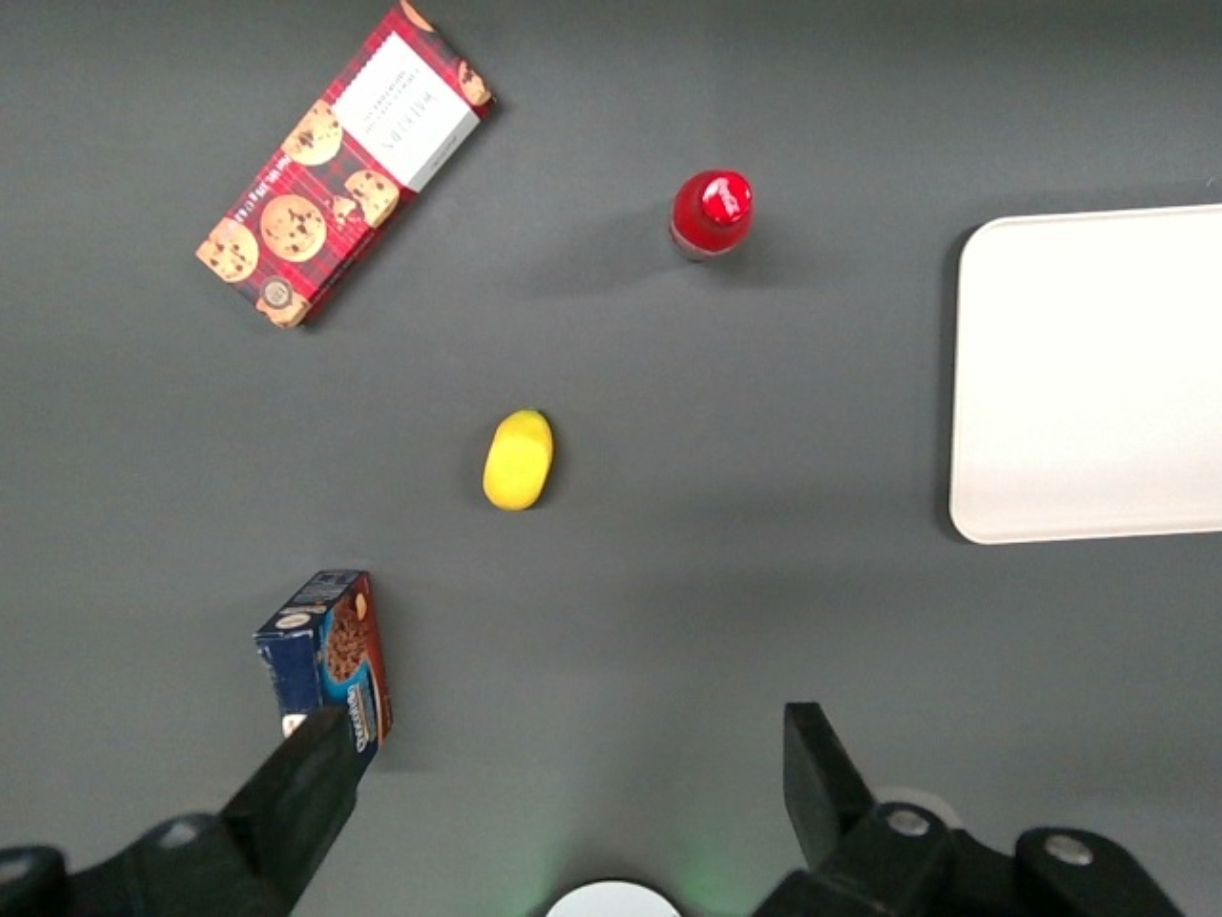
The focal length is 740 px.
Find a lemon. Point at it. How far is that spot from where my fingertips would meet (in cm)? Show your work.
Where the fingertips would meet: at (561, 705), depth ≈ 16.3 cm
Lemon: at (518, 459), depth ≈ 57.5 cm
Ahead = object depth - fingertip depth = 57.5 - 16.3 = 41.2 cm
Right of the fingertips ≈ -6.4 cm
Down from the fingertips ≈ -5.9 cm
Total distance = √(ahead² + right² + down²) = √(41.2² + (-6.4)² + (-5.9)²) = 42.1 cm
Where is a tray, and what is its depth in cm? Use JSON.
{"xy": [1091, 375], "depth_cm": 60.1}
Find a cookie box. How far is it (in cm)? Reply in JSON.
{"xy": [325, 654], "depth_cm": 55.0}
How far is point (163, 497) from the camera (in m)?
0.632
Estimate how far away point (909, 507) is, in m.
0.631
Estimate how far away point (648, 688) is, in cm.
67.2
